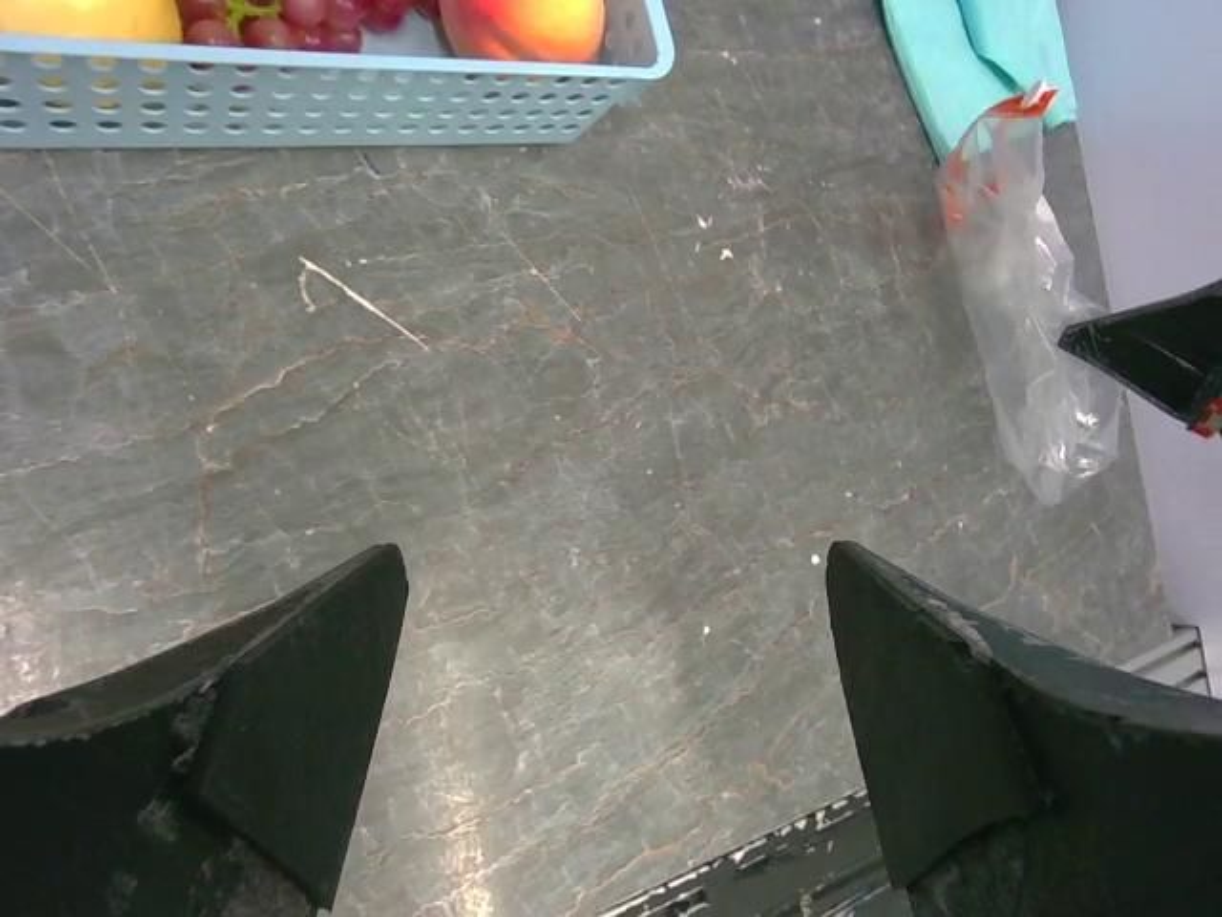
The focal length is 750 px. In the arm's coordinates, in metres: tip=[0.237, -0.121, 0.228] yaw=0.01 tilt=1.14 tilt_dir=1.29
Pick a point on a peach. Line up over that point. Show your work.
Peach: at (503, 29)
Going straight down, the gripper lands at: (361, 575)
Offset right in the picture ≈ 0.032 m
Offset up in the picture ≈ 0.240 m
Picture right, in the arm's axes = (cos(yaw), sin(yaw)) = (cos(0.01), sin(0.01)) = (1.000, 0.010)
Picture up, in the arm's axes = (-sin(yaw), cos(yaw)) = (-0.010, 1.000)
Move = offset right · picture right + offset up · picture up = 0.032 · (1.000, 0.010) + 0.240 · (-0.010, 1.000) = (0.030, 0.240) m
New position = tip + move = (0.237, -0.121) + (0.030, 0.240) = (0.267, 0.119) m
Distance to move = √(0.030² + 0.240²) = 0.242 m
Lined up already (within 0.02 m)? 0.242 ≥ 0.02, so no
